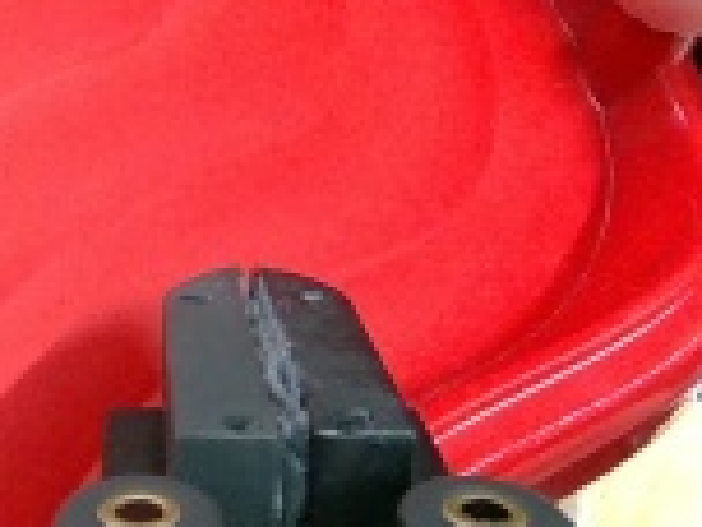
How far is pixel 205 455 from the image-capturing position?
80 mm

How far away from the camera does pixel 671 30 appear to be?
0.19 meters

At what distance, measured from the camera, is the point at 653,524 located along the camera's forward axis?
0.51 meters

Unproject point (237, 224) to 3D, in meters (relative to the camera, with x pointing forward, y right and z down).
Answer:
(0.163, -0.019, -0.006)

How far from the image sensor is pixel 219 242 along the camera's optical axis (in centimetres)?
16.0

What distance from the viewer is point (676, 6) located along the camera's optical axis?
18.7 cm

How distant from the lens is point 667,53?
0.648 feet

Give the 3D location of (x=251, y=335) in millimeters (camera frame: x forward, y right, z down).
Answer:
(100, -10, 7)

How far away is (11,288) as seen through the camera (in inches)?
5.33

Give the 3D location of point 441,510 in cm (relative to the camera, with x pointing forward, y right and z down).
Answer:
(7.7, 0.6, 1.9)

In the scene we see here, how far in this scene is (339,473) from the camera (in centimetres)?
8.3

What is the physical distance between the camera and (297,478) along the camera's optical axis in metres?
0.08
